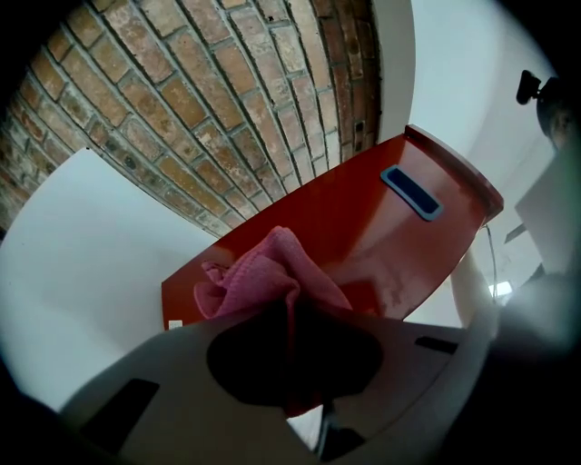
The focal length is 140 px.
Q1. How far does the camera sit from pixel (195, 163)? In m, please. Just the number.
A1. 0.265

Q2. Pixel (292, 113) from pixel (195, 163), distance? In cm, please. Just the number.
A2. 26.4

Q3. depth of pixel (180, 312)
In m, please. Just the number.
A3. 0.148

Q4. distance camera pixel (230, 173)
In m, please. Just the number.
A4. 0.327

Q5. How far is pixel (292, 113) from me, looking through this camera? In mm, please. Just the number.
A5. 269

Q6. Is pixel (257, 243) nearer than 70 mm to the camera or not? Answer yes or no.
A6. No

